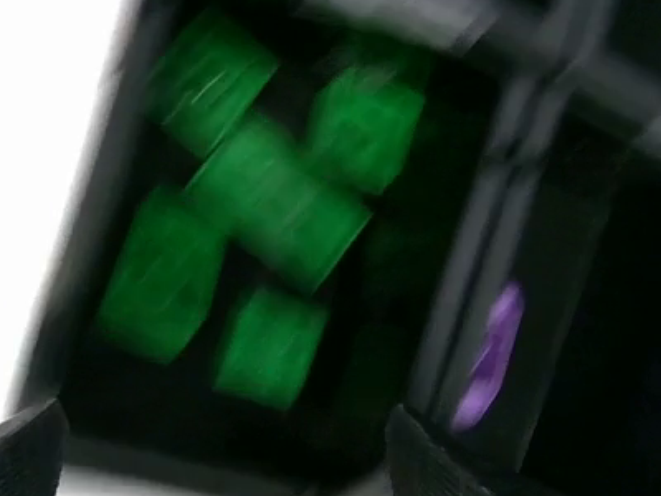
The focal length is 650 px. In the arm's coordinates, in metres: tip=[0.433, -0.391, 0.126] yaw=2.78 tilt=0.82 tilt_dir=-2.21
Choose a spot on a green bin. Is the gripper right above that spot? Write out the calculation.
Green bin: at (252, 219)
Going straight down, the gripper lands at: (160, 360)
Gap right in the picture: about 0.031 m
Gap up in the picture: about 0.053 m
Picture right, in the arm's axes = (cos(yaw), sin(yaw)) = (cos(2.78), sin(2.78)) = (-0.935, 0.354)
Picture up, in the arm's axes = (-sin(yaw), cos(yaw)) = (-0.354, -0.935)
Move = gap right * picture right + gap up * picture up = 0.031 * (-0.935, 0.354) + 0.053 * (-0.354, -0.935) = (-0.048, -0.039) m
New position = tip + move = (0.433, -0.391) + (-0.048, -0.039) = (0.385, -0.430) m
Length of the move = sqrt((-0.048)^2 + (-0.039)^2) = 0.062 m
Lined up (within 0.02 m)? 0.062 >= 0.02, so no
